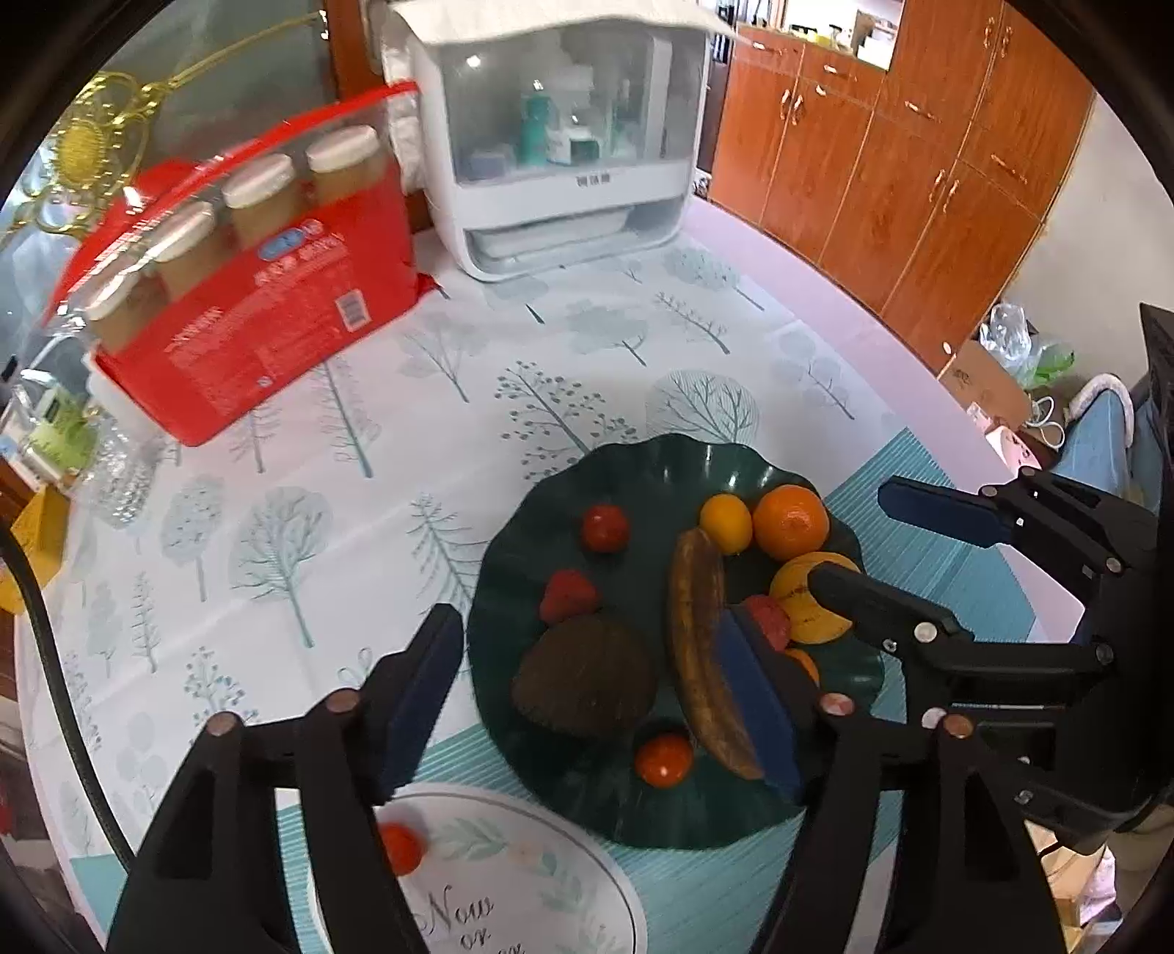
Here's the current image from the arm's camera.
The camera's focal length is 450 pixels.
Operator: Compared with the right side of the image, does the left side show more or less of the orange @ [792, 525]?
Options: more | less
Robot: less
Operator: If the photo were cut vertically halfway between the small red fruit @ [605, 525] and the orange @ [792, 525], would the orange @ [792, 525] be on the right or left piece?
Options: right | left
Robot: right
